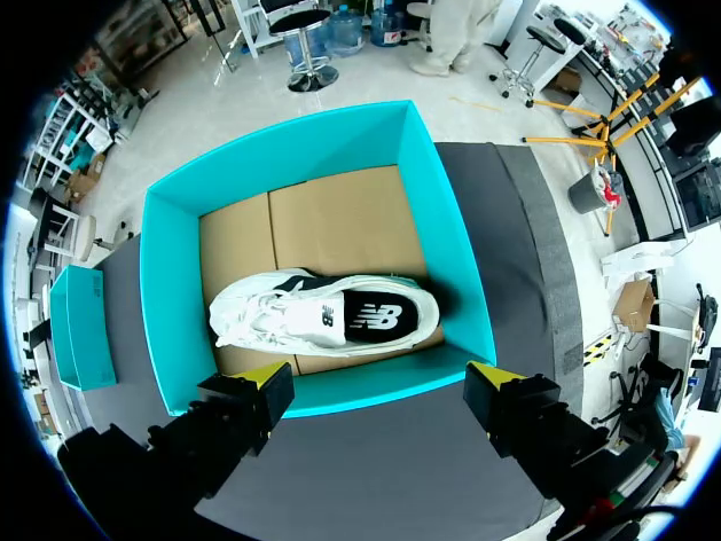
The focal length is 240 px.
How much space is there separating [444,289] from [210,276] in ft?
1.16

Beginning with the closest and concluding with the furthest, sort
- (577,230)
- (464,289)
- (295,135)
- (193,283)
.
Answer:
(464,289), (295,135), (193,283), (577,230)

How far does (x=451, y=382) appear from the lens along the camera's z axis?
0.18 metres

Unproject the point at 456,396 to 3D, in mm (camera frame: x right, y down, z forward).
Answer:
(142, 189, 306)

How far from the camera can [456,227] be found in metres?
0.20

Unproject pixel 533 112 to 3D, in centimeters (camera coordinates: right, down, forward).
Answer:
(137.3, -132.3, 126.9)

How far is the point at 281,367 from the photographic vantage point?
98 mm

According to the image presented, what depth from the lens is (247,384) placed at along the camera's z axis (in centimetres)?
7.5

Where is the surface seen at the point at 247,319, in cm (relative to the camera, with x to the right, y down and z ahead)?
(-12.3, 5.1, 23.6)

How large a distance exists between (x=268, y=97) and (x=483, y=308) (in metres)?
1.94

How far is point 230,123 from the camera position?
52.63 inches

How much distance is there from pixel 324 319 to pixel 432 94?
175.8 cm

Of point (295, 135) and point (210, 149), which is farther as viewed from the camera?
point (210, 149)

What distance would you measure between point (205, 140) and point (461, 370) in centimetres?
199.4

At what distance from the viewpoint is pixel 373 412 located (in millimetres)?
308

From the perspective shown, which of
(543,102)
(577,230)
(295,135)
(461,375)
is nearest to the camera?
(461,375)

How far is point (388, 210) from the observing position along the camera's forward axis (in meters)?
0.34

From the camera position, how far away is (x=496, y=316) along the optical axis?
321mm

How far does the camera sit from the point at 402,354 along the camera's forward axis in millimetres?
311

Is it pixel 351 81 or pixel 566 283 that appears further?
pixel 351 81

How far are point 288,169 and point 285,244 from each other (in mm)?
110

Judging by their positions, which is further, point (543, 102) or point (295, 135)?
point (543, 102)

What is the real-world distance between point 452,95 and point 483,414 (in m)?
1.90
